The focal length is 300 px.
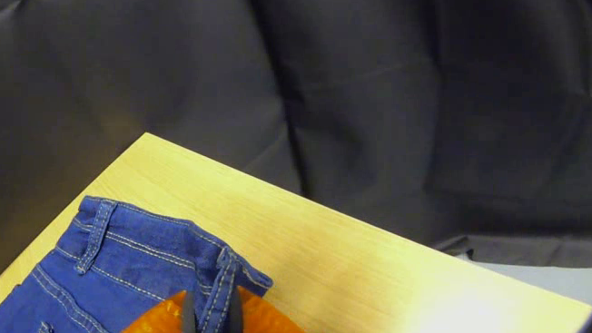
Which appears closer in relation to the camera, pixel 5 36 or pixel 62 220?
pixel 5 36

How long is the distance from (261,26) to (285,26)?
0.035 meters

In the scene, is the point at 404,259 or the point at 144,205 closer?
the point at 404,259

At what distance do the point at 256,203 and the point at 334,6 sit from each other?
316 millimetres

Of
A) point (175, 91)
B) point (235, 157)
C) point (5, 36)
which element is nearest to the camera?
point (5, 36)

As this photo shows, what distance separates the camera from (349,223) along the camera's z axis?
19.7 cm

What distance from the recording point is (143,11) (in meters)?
0.229

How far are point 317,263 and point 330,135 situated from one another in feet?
1.116

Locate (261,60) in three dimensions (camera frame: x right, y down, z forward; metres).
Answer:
(-0.042, -0.179, 0.408)

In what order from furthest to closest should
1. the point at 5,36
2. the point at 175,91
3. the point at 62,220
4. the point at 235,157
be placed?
1. the point at 235,157
2. the point at 175,91
3. the point at 62,220
4. the point at 5,36

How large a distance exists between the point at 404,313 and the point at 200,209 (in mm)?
177

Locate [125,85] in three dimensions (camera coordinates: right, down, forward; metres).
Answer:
(-0.170, -0.098, 0.251)

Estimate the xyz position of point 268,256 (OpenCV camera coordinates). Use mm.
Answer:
(-16, 68, 185)

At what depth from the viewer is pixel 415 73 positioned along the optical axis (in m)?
0.402

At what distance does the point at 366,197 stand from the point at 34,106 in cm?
56.2

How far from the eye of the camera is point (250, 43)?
14.96 inches

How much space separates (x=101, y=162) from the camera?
264mm

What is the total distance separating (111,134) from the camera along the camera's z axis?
0.859 ft

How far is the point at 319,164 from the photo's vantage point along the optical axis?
0.539m

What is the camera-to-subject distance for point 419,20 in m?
0.347

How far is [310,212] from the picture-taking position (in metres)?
0.208

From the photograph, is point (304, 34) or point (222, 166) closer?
point (222, 166)

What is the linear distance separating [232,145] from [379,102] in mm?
242
